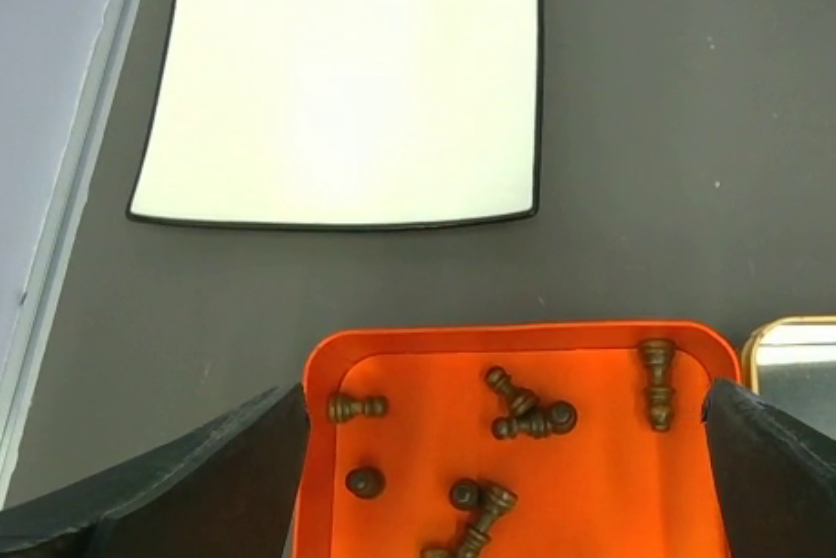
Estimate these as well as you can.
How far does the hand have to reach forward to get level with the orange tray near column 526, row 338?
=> 4.6 in
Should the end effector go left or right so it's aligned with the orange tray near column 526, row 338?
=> right
